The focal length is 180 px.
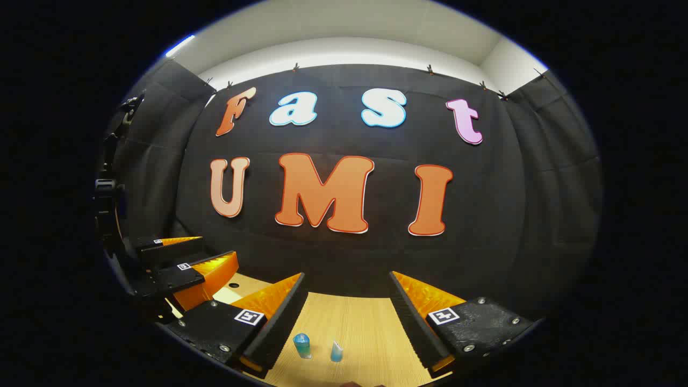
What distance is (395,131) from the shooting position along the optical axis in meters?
0.59

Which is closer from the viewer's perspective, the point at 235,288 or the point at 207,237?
the point at 235,288

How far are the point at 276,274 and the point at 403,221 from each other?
608mm

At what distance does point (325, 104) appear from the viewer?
0.63 m

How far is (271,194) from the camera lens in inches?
25.00

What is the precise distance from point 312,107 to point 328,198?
1.489ft

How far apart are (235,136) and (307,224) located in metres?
0.61

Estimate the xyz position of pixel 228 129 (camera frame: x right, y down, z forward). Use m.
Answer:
(-0.634, -0.417, 0.686)

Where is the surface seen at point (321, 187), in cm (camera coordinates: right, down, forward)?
(-9.5, -4.8, 61.0)

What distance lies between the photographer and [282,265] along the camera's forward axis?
2.167 ft

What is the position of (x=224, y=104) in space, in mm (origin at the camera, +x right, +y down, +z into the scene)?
(-768, -674, 710)

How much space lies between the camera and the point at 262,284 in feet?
2.21

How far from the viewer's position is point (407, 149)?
1.937 ft

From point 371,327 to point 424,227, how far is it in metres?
0.47

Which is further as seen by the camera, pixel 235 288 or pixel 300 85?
pixel 300 85

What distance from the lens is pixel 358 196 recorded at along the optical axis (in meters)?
0.60

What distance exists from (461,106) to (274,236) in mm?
1052

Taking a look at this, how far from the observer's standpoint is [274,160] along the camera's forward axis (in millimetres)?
635

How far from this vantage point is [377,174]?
23.60 inches

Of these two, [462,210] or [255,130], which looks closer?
[462,210]

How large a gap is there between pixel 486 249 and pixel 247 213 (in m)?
1.07
